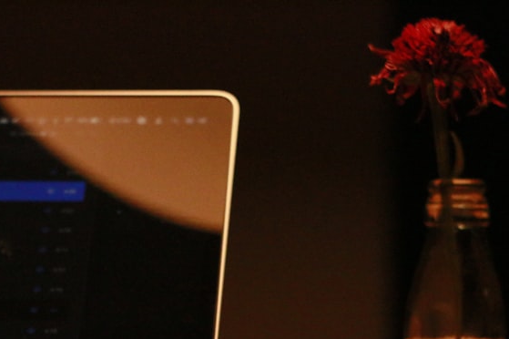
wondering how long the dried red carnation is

7.6 cm.

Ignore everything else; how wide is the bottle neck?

3.4 cm.

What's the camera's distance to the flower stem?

81.7 cm.

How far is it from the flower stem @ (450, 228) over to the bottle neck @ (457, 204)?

1.4 cm.

